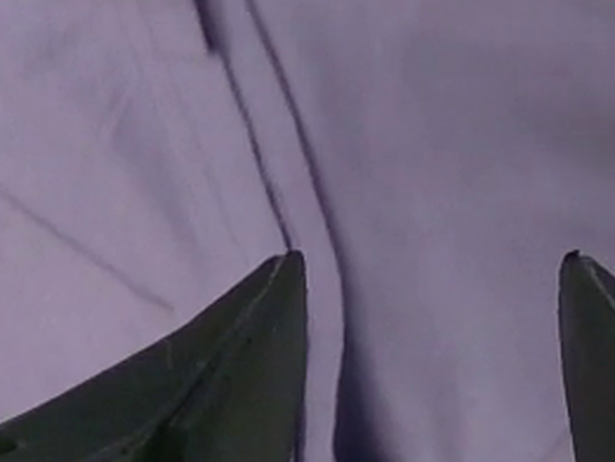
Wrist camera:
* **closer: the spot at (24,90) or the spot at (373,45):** spot at (373,45)
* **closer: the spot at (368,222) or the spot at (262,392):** spot at (262,392)
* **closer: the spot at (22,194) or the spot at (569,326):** spot at (569,326)
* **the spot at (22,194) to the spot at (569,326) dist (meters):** 0.159
